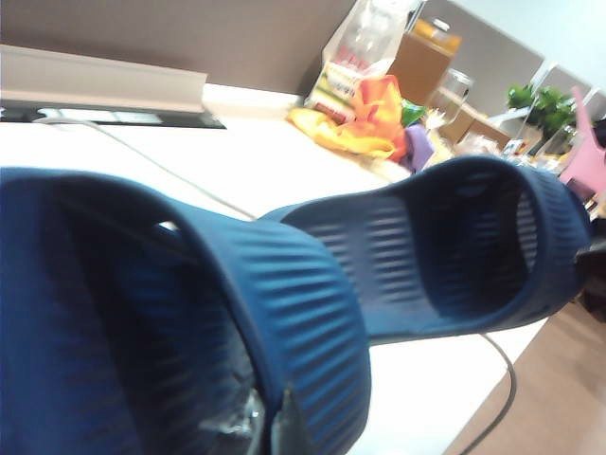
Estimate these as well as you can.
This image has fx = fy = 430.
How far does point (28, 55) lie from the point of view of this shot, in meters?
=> Approximately 0.564 m.
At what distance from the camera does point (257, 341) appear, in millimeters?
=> Close to 89 mm.
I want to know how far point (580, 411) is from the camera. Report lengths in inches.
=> 65.0 in, roughly.
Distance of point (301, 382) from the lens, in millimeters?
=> Depth: 101 mm.
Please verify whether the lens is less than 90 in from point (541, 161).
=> yes
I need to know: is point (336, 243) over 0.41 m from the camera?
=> no
